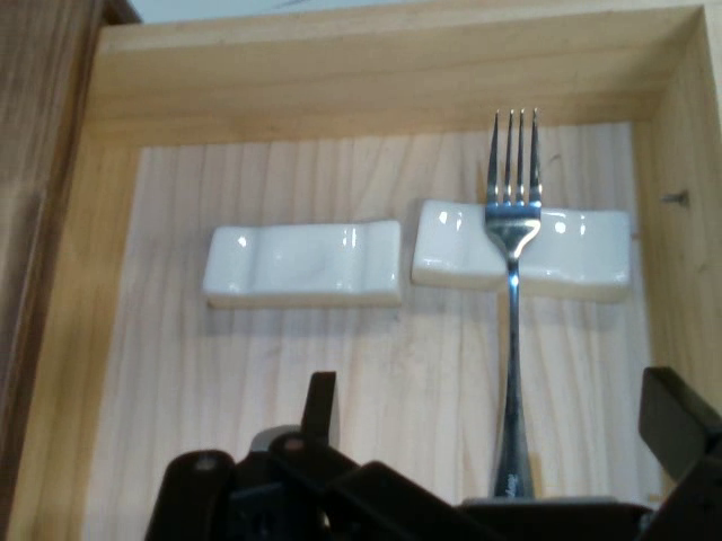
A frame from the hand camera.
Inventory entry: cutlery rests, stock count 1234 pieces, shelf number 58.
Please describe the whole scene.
A shiny metal fork lies across one of two glossy white rests inside a light wooden tray or drawer. The other white rest, to the left, is empty. Black gripper parts are visible along the bottom of the view.

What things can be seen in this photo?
A fork, two white glossy rests, a wooden tray, a black gripper

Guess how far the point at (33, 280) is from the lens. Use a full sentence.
The photo places the point at (33, 280) at a depth of 11.0 in.

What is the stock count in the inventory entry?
The stock count is 1234 pieces.

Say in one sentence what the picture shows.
The picture shows a metal fork resting on one of two white blocks in a pale wooden tray, with a black gripper in the foreground.

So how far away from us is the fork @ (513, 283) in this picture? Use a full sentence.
In this image, the depth of the fork @ (513, 283) is roughly 13.4 in.

